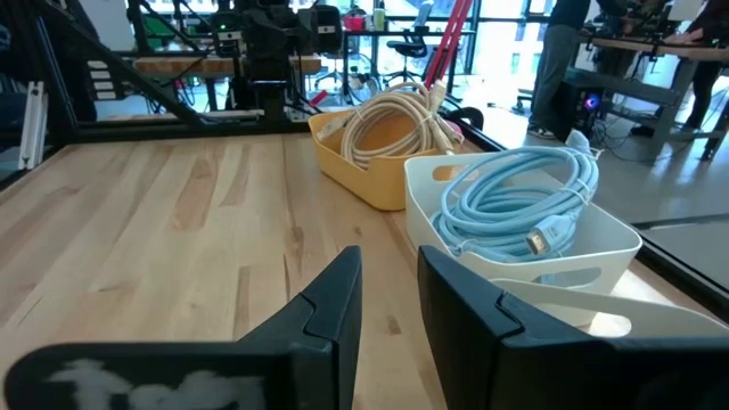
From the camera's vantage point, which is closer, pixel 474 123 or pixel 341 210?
pixel 341 210

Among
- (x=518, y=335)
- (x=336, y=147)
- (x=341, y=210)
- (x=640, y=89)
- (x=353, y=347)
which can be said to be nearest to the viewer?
(x=518, y=335)

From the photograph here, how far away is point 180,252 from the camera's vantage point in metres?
0.38

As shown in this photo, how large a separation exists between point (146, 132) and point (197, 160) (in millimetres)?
163

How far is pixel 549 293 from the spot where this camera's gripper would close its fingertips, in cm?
15.9

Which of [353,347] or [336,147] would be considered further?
[336,147]

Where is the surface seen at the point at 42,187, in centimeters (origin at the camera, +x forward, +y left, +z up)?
(49.9, 43.7, 2.1)

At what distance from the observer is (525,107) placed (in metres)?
3.93

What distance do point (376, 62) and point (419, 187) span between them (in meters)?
4.43

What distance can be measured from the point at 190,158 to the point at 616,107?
374.8cm

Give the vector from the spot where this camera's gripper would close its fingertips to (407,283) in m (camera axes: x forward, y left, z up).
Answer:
(0.237, -0.031, -0.057)

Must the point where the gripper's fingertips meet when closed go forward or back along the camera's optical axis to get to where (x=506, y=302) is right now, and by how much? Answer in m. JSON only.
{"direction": "back", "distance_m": 0.036}

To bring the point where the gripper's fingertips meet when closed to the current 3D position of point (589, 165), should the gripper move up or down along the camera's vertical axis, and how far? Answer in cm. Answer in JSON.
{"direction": "up", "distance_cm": 4.9}

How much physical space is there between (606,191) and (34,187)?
286.4 centimetres

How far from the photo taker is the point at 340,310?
0.07 metres

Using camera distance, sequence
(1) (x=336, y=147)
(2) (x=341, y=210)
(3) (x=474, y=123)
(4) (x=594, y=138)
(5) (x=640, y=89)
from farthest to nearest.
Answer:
1. (4) (x=594, y=138)
2. (5) (x=640, y=89)
3. (3) (x=474, y=123)
4. (1) (x=336, y=147)
5. (2) (x=341, y=210)

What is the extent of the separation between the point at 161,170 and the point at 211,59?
123.1 centimetres

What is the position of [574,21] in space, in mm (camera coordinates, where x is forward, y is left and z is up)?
(3053, -1766, 1515)

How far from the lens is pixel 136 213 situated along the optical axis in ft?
1.46

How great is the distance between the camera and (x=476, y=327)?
0.07m

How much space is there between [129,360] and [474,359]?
0.06m

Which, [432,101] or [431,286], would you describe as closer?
[431,286]

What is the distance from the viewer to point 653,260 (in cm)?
36.8

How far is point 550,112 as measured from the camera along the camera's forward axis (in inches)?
130.82

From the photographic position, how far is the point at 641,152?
3.02 meters

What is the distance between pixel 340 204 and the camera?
0.48 m

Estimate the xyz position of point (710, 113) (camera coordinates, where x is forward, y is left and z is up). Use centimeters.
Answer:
(302.8, -287.2, 73.8)
